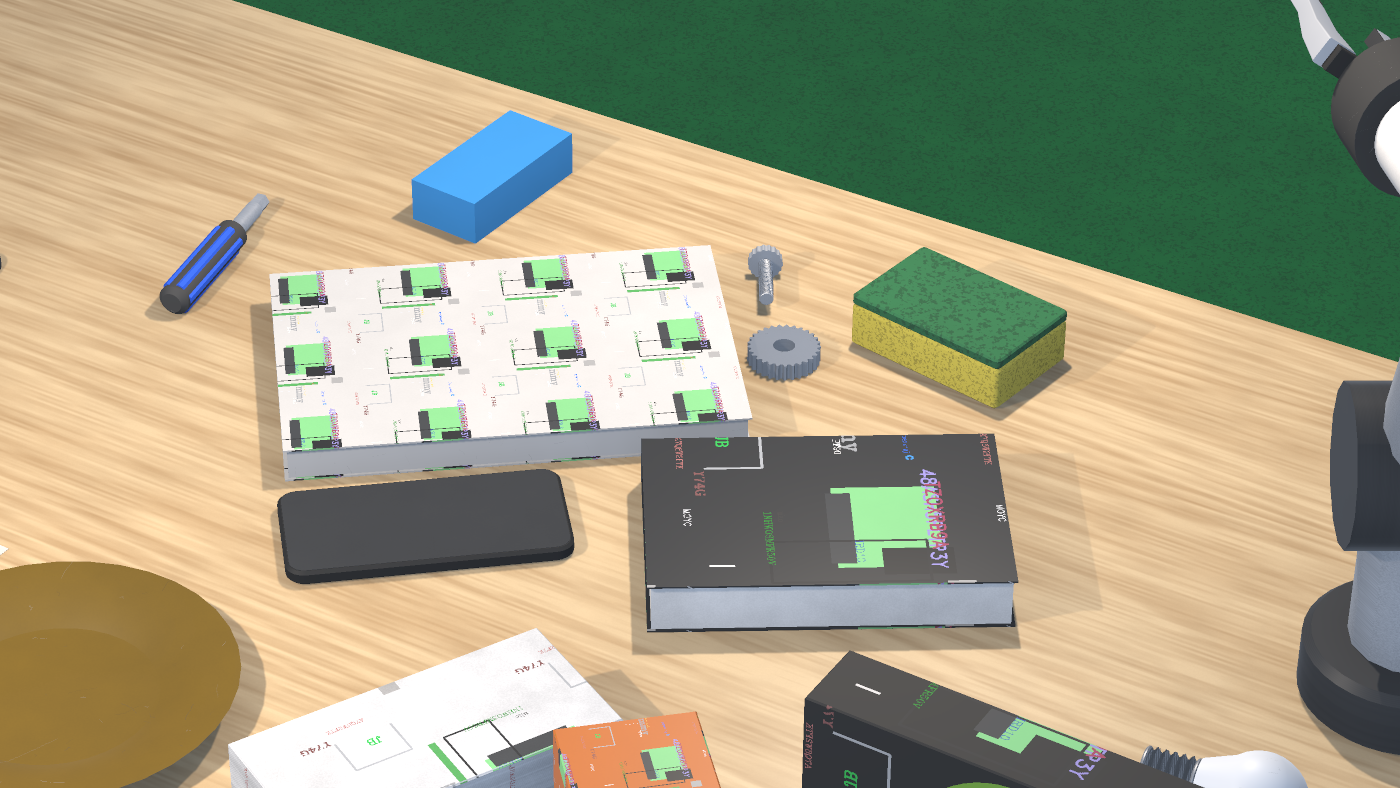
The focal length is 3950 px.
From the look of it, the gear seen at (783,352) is 2.10 meters from the camera.
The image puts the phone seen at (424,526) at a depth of 1.98 meters.
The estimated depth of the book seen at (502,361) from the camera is 2.08 meters.
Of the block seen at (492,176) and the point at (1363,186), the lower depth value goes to the block seen at (492,176).
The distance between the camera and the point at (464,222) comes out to 2.20 meters.
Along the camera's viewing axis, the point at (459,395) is 2.05 meters out.
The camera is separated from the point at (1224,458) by 2.05 meters.
